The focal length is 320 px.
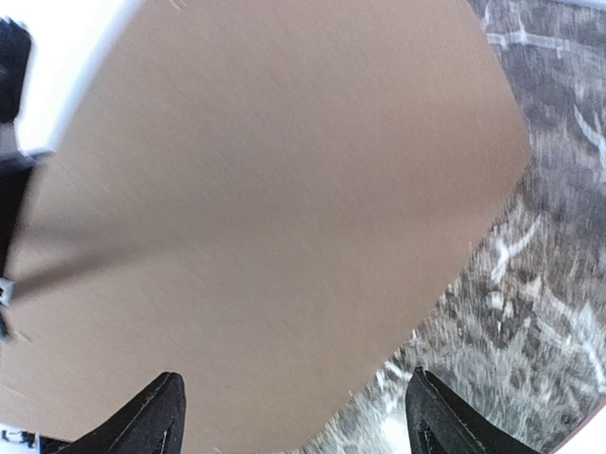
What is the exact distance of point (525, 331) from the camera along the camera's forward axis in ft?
0.68

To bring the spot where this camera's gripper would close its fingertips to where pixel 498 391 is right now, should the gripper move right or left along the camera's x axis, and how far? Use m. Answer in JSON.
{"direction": "right", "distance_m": 0.163}

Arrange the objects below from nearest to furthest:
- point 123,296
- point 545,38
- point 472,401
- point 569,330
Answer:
point 123,296 < point 569,330 < point 472,401 < point 545,38

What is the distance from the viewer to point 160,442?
0.08 meters

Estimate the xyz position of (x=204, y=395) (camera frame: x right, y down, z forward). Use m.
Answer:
(-0.063, 0.117, 0.199)

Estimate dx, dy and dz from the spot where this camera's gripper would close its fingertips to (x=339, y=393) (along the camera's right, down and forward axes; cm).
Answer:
(4.2, 10.3, 18.1)

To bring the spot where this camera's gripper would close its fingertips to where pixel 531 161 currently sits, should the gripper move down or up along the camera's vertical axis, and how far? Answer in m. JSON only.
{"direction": "up", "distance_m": 0.114}

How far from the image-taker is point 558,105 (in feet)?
0.77

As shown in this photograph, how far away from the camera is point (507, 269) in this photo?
0.23 m

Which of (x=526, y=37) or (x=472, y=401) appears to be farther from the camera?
(x=526, y=37)

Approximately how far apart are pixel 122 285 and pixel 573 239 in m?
0.32

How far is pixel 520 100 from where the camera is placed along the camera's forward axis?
267 millimetres

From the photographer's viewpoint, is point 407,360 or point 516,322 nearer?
point 516,322

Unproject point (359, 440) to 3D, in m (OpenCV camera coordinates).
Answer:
(0.064, 0.209, 0.268)

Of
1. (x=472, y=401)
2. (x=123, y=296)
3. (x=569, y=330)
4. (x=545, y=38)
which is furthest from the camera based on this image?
(x=545, y=38)

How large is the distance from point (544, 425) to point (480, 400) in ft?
0.20

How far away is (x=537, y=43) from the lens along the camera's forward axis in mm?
263

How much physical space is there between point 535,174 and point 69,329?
0.37 metres

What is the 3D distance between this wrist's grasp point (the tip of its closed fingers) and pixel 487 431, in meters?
0.06

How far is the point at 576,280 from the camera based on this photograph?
188 millimetres

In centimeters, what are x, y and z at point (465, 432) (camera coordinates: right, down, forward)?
(3.9, 4.7, 5.7)

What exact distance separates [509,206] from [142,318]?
302 mm

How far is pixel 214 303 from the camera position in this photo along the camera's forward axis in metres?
0.17

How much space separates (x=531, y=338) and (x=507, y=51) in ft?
1.05

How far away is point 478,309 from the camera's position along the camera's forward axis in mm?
242

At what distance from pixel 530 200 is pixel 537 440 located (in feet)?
0.67
